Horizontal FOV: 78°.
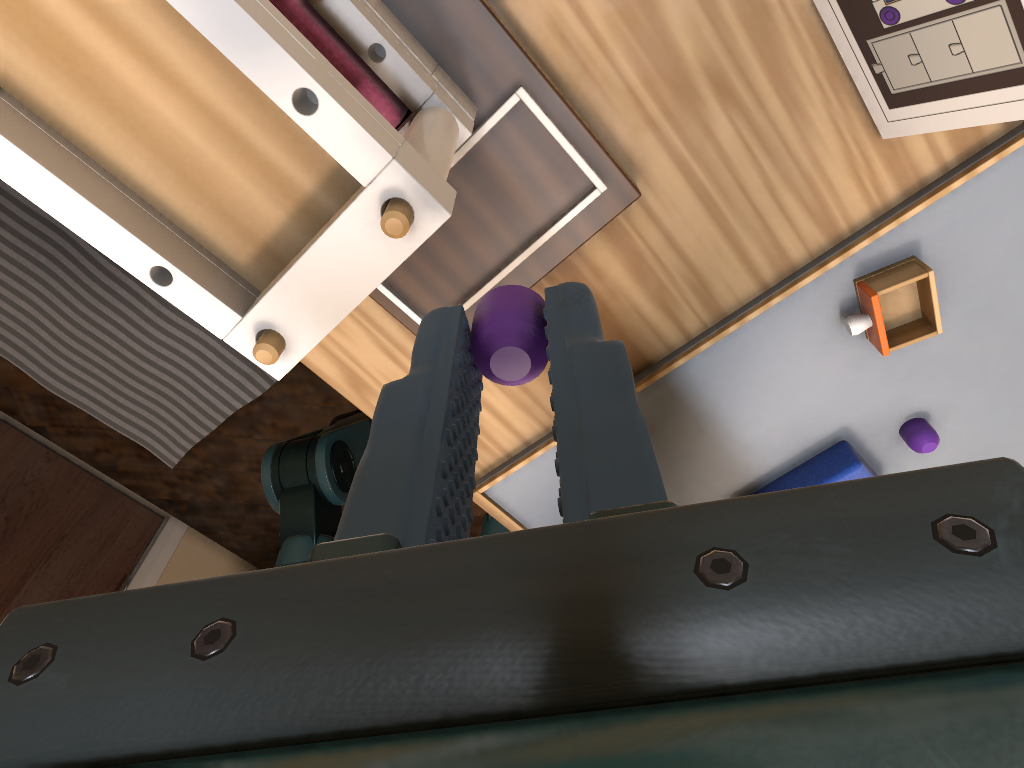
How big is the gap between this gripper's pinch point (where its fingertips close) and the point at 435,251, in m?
0.210

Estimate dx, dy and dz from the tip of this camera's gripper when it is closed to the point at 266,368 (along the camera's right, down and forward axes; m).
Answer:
(-0.082, 0.007, 0.059)

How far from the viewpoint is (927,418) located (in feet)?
1.403

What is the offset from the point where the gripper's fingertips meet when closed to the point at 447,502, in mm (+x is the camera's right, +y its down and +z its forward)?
(-10, 31, -52)

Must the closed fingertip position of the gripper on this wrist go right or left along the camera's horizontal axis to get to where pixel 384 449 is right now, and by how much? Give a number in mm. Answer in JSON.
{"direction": "left", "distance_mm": 21}

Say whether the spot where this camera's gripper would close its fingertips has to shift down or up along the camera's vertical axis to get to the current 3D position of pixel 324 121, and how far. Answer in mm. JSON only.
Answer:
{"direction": "up", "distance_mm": 57}

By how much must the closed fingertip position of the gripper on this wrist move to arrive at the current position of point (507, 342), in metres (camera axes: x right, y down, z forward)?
(-0.001, 0.004, -0.016)

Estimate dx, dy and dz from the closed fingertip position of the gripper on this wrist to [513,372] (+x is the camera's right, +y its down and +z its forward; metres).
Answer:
(0.000, 0.010, -0.012)

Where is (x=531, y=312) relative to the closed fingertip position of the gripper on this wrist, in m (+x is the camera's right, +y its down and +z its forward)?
(0.004, -0.003, -0.011)

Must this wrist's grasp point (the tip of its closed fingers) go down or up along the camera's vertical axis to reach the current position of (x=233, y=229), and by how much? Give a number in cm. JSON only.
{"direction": "up", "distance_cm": 3.7}

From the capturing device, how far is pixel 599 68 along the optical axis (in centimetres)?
31.6

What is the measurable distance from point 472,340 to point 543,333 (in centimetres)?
1.6

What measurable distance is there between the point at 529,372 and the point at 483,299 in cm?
2.3

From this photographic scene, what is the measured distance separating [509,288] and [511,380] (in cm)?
2.3

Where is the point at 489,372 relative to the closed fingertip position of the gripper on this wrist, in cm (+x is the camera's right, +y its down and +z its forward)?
(-0.5, 1.0, -1.1)

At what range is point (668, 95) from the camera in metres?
0.323

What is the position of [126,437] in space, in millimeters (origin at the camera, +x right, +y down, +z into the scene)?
(-880, 122, 1451)

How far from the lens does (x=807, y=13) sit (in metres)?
0.302

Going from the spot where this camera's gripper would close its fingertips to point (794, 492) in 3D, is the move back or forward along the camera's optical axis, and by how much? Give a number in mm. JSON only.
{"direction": "back", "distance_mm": 89}

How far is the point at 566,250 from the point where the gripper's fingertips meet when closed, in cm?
20.7
